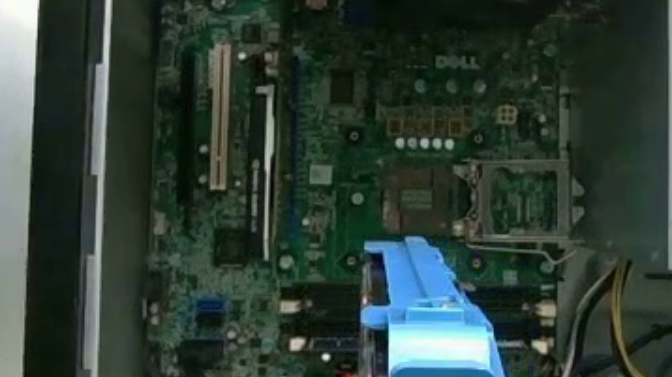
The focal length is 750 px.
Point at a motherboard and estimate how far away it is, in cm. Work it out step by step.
Location: (325, 128)
Edges: (154, 178), (574, 196)
Size in pixels = √((574 − 154)² + (196 − 178)²) = 420 px
Actual size ≈ 24.6 cm
Depth = focal length × actual size / size in pixels = 750 × 24.6 / 420 = 43.9 cm
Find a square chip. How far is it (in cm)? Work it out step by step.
Location: (421, 199)
Edges: (383, 199), (453, 199)
Size in pixels = 453 − 383 = 70 px
Actual size ≈ 4.1 cm
Depth = focal length × actual size / size in pixels = 750 × 4.1 / 70 = 43.9 cm
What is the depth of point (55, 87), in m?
0.290
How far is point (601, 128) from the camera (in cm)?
40.1
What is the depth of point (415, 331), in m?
0.134
